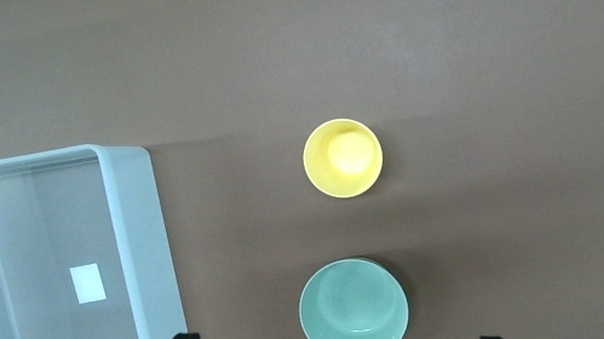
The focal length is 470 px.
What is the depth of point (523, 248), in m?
0.539
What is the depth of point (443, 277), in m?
0.548
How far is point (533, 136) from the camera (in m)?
0.524
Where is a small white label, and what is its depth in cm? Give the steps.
Pixel: (87, 283)
Endpoints: (82, 265), (93, 302)
Size in the image = √((93 - 82)² + (302 - 265)²) = 39 px
True size ≈ 4.6 cm
Depth = focal length × true size / size in the image = 470 × 4.6 / 39 = 55.4 cm
